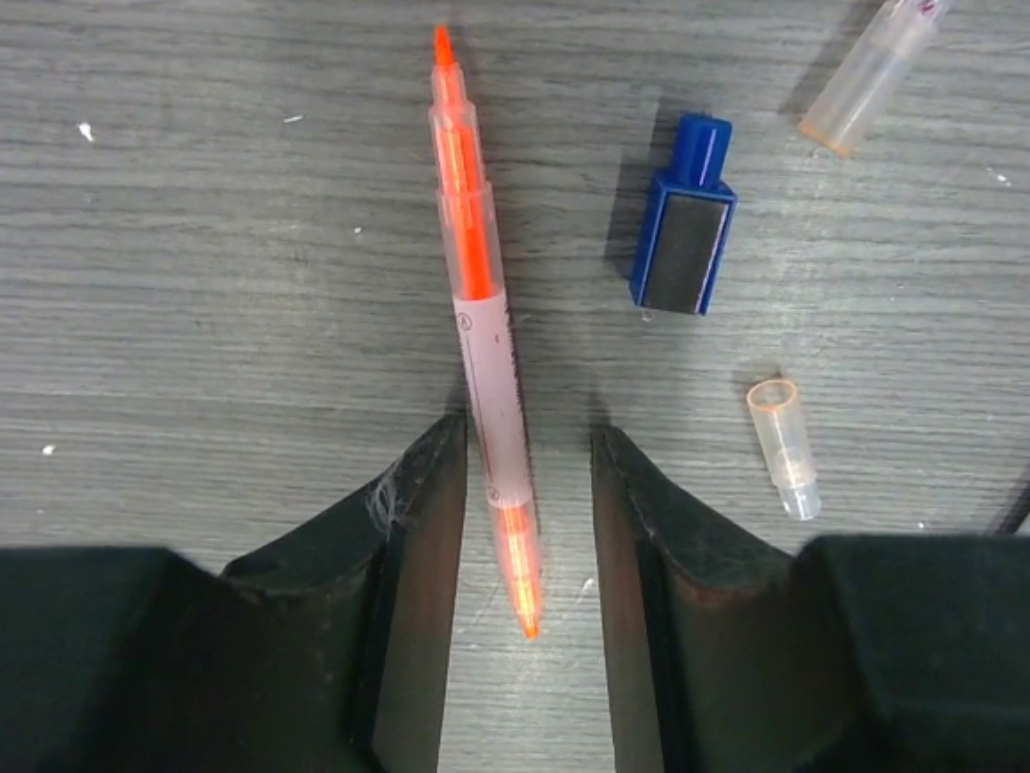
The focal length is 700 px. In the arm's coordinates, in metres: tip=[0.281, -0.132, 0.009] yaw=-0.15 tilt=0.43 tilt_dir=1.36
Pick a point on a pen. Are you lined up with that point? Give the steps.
Pen: at (466, 191)
Spot straight below the gripper: (521, 429)
Error right in the image ≈ -0.010 m
Error up in the image ≈ 0.053 m
Image right, in the arm's axes = (cos(yaw), sin(yaw)) = (cos(-0.15), sin(-0.15)) = (0.989, -0.149)
Image up, in the arm's axes = (-sin(yaw), cos(yaw)) = (0.149, 0.989)
Move = error right × image right + error up × image up = -0.010 × (0.989, -0.149) + 0.053 × (0.149, 0.989) = (-0.002, 0.054) m
Goal = tip + move = (0.281, -0.132) + (-0.002, 0.054) = (0.279, -0.078) m
Distance to move = √((-0.002)² + 0.054²) = 0.054 m
Lined up (within 0.02 m)? 0.054 ≥ 0.02, so no
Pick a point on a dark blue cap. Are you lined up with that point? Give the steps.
Dark blue cap: at (702, 137)
Spot straight below the gripper: (521, 429)
Error right in the image ≈ 0.029 m
Error up in the image ≈ 0.063 m
Image right, in the arm's axes = (cos(yaw), sin(yaw)) = (cos(-0.15), sin(-0.15)) = (0.989, -0.149)
Image up, in the arm's axes = (-sin(yaw), cos(yaw)) = (0.149, 0.989)
Move = error right × image right + error up × image up = 0.029 × (0.989, -0.149) + 0.063 × (0.149, 0.989) = (0.038, 0.058) m
Goal = tip + move = (0.281, -0.132) + (0.038, 0.058) = (0.319, -0.074) m
Distance to move = √(0.038² + 0.058²) = 0.069 m
Lined up (within 0.02 m)? 0.069 ≥ 0.02, so no
